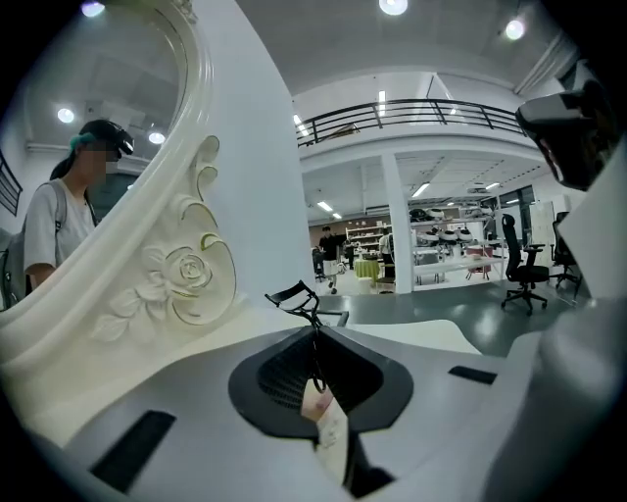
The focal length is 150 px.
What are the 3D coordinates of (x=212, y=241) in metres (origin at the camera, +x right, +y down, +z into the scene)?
(-0.157, -0.015, 0.204)

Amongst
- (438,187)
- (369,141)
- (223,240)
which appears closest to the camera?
(223,240)

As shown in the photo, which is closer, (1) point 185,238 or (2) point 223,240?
(1) point 185,238

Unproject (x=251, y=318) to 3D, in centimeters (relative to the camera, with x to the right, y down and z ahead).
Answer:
(-11.0, 11.9, 23.9)

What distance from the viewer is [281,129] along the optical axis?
558 mm

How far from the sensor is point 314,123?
2.544m

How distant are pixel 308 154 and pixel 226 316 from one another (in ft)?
9.548

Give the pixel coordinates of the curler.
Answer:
(285, 294)

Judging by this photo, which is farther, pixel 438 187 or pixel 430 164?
pixel 438 187

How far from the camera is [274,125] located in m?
0.487

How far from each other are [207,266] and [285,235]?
0.327 metres

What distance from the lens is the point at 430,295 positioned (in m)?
2.006

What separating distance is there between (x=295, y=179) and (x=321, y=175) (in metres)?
2.455

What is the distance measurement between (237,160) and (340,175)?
10.263 ft

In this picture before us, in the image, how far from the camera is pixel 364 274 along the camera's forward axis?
3.461 m

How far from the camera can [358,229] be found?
15.045 feet

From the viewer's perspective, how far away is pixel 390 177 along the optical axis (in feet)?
6.999

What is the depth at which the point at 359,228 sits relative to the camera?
4.562m

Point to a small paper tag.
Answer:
[331, 427]
